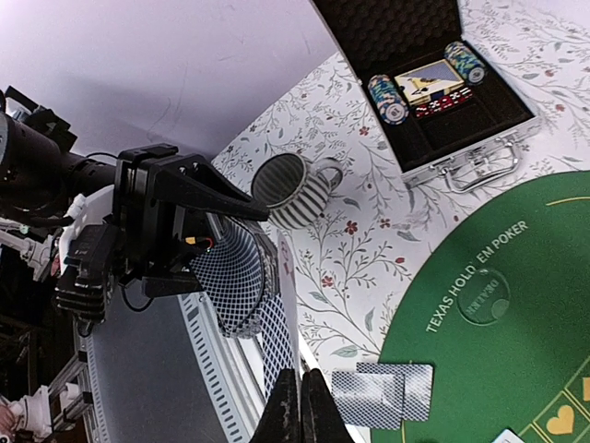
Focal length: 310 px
Using depth, how far is point <132, 94> from point <339, 404>, in cm? Round it.
Around 63 centimeters
Depth to point <132, 94>, please. I need it in cm. Round it.
Around 54 centimeters
Can you tell how far point <540, 61> is from the camera, in cm? Round it.
Around 35 centimeters
